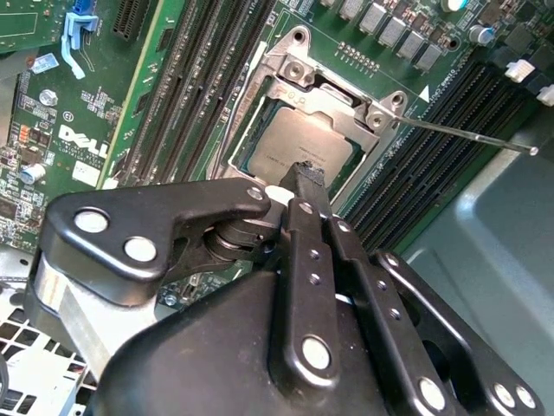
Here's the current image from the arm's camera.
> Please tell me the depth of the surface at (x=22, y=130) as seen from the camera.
0.172 m
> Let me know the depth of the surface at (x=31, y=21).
0.117 m
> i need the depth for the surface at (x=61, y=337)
0.076 m
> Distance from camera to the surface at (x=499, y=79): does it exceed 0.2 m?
No
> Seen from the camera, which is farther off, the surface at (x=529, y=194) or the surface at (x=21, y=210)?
The surface at (x=21, y=210)
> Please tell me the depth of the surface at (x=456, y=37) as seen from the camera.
0.151 m
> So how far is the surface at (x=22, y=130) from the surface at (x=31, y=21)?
0.075 m
